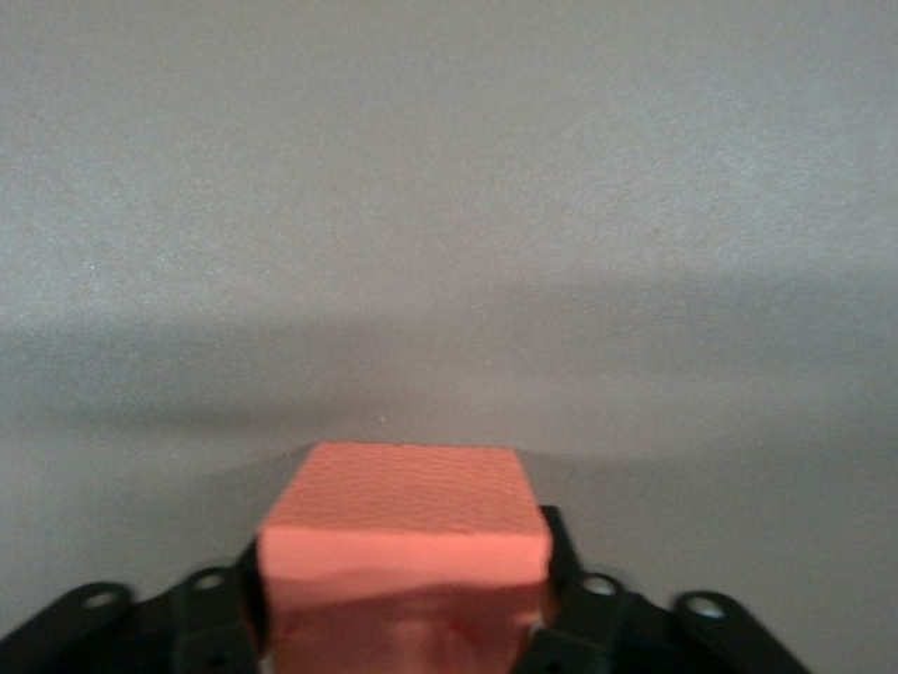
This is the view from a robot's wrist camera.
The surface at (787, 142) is 0.0 in above the work surface.
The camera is 6.3 in above the work surface.
